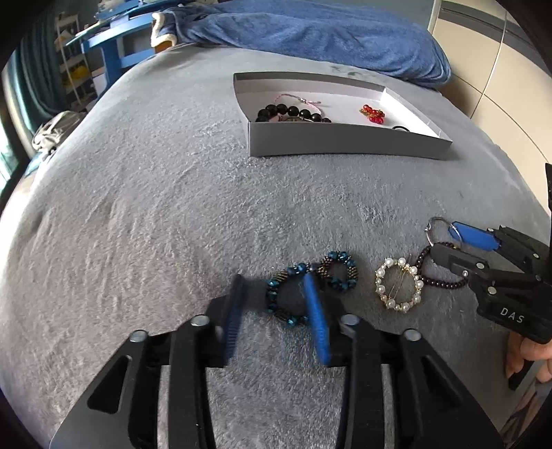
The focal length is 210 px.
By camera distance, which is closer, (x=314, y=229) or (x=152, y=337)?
(x=152, y=337)

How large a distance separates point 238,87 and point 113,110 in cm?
22.3

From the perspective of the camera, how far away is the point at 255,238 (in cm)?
13.9

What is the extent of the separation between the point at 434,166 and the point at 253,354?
303 mm

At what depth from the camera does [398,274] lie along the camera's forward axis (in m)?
0.13

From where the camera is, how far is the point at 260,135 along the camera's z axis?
16.7cm

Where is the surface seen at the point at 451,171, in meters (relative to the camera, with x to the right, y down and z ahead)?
(0.261, -0.085, 0.230)

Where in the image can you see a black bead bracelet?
(293, 112)

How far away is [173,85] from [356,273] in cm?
43.8

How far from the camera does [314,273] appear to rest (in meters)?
0.12

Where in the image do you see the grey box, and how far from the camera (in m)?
(345, 142), 0.190 m

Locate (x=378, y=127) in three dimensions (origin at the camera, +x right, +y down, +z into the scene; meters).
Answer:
(0.103, -0.101, 0.179)

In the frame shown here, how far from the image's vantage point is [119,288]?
0.11 metres

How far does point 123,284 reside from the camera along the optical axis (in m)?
0.11

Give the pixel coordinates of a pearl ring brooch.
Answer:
(400, 285)

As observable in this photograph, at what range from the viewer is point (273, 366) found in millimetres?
94

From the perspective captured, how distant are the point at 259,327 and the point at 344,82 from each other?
39.0cm

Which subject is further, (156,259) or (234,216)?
(234,216)

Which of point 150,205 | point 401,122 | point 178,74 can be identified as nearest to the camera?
point 150,205

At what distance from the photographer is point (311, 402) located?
82mm
